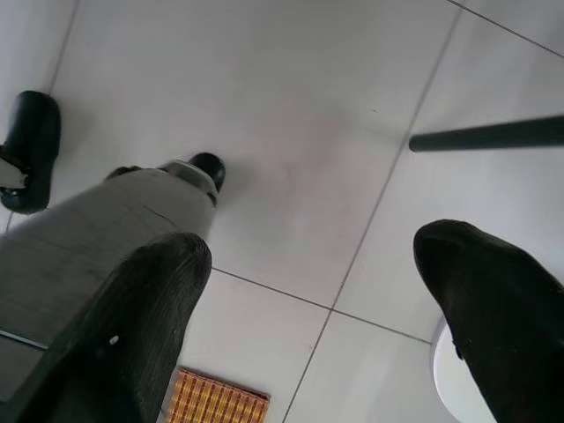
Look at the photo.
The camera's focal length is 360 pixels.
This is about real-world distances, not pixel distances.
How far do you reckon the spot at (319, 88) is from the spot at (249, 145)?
14.6 centimeters
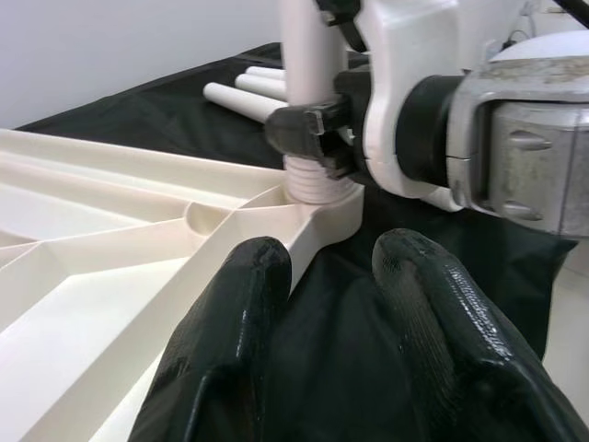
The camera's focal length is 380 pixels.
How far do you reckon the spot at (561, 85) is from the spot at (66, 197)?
35.6 centimeters
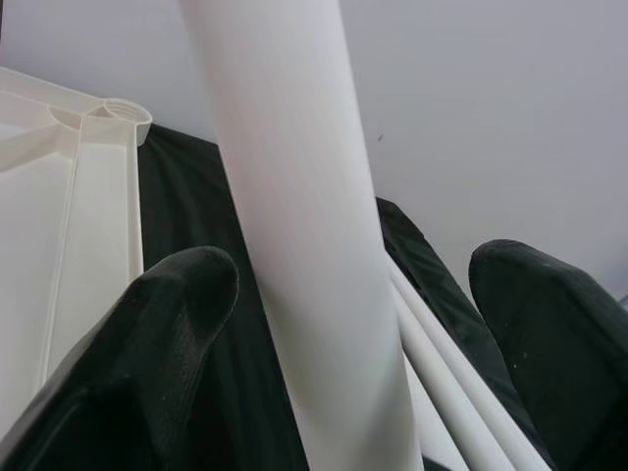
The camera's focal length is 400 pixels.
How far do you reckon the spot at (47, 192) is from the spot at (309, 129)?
31.4 centimeters
